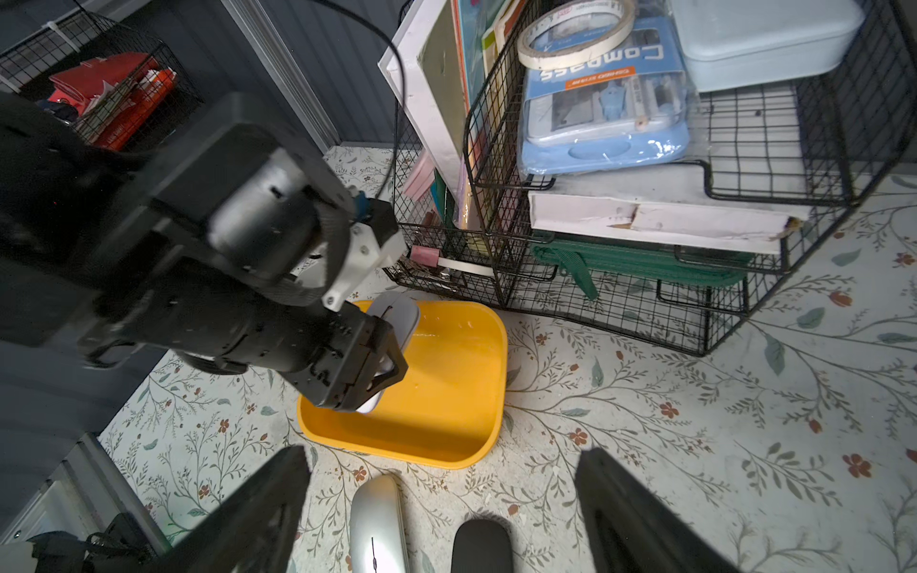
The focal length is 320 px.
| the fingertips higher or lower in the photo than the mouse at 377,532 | higher |
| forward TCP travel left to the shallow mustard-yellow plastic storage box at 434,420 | 210 mm |
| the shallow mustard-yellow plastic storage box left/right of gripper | left |
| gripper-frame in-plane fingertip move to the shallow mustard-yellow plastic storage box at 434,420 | left: 16 mm / down: 221 mm |
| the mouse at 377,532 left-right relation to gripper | left |
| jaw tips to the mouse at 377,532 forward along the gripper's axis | 124 mm |
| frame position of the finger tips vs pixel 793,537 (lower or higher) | higher |
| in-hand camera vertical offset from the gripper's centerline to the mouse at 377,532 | down: 273 mm |
